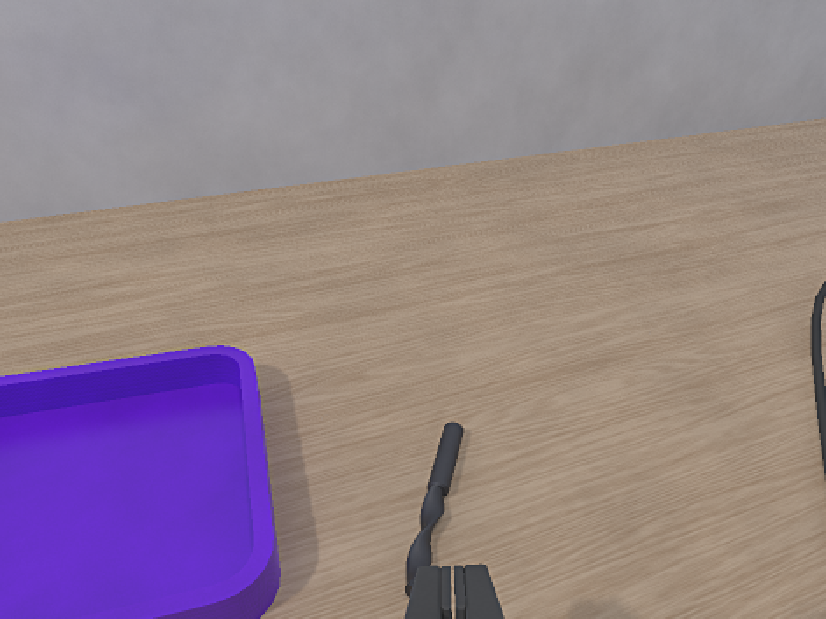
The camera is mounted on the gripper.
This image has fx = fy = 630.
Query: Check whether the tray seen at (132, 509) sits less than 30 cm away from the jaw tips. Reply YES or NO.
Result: YES
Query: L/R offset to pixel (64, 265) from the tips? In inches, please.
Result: 9.5 in left.
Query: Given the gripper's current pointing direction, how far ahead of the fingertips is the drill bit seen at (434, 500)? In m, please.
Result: Roughly 0.115 m ahead of the tips.
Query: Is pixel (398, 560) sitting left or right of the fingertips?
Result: Confirmed: left.
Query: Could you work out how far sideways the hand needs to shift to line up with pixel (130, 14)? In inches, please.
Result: 8.0 in left, roughly.
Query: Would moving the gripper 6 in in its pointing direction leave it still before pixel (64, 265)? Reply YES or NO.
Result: YES
